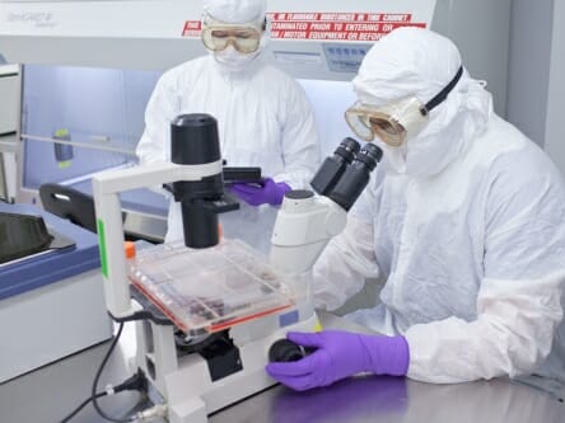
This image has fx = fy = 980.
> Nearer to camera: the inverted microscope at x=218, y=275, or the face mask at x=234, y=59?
The inverted microscope
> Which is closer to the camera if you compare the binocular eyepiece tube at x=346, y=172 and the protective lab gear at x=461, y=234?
The binocular eyepiece tube
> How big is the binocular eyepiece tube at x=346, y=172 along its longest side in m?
0.12 m
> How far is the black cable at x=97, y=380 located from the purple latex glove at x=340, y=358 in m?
0.45 m
